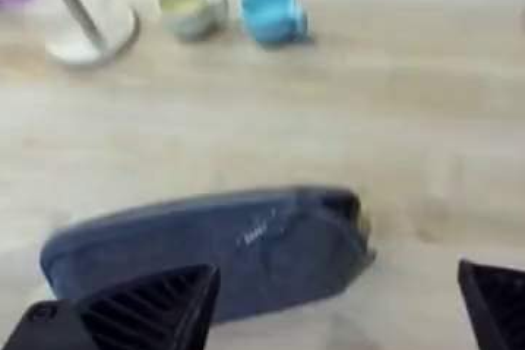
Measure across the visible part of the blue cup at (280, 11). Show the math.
Actual size ≈ 5.8 cm
Edge pixels: (242, 19), (301, 7)
Apparent size = sqrt((301 - 242)^2 + (19 - 7)^2) = 60 px
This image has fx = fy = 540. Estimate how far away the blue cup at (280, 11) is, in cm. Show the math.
Distance = focal length * actual size / apparent size = 540 * 5.8 / 60 = 52.2 cm
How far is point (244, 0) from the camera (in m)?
0.532
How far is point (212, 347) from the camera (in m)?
0.410
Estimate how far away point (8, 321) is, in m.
0.440
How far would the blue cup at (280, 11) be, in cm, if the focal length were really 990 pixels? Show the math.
Distance = focal length * actual size / apparent size = 990 * 5.8 / 60 = 95.7 cm
